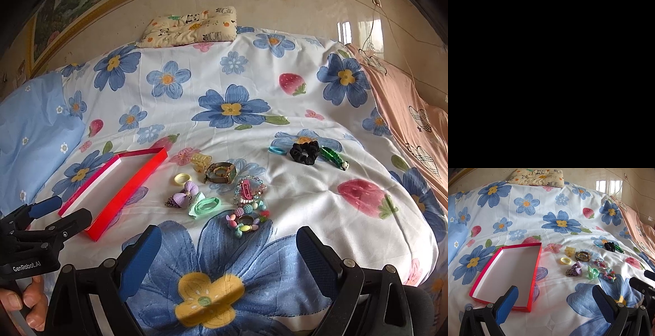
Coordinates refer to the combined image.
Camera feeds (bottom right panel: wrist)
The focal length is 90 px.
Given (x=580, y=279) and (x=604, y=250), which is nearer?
(x=580, y=279)

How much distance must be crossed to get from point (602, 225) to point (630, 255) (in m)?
0.43

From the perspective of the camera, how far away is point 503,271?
29.8 centimetres

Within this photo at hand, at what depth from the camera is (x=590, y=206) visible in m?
0.68

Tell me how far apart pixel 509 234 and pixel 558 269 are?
387 mm

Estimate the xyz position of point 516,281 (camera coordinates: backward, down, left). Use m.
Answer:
(-0.252, 0.087, 0.106)

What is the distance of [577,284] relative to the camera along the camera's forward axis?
8.99 inches

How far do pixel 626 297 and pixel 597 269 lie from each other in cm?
14.5

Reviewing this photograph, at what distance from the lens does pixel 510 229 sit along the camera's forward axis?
1.809ft

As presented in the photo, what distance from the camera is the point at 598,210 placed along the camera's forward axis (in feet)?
2.27

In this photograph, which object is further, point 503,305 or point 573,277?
point 573,277

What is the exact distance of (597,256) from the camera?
1.141 feet

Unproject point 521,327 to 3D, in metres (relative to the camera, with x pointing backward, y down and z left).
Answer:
(-0.124, 0.144, 0.062)

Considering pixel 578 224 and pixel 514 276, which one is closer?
pixel 514 276

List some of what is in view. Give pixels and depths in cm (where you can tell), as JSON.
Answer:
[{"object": "chain", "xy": [569, 272]}, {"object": "panda-print pillow", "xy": [537, 176]}, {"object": "peach blanket", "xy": [645, 236]}, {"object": "shallow red box", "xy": [507, 275], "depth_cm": 27.6}]

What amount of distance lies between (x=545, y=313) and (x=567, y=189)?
811 millimetres

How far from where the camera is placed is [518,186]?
48.9 cm

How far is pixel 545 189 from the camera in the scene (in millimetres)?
564
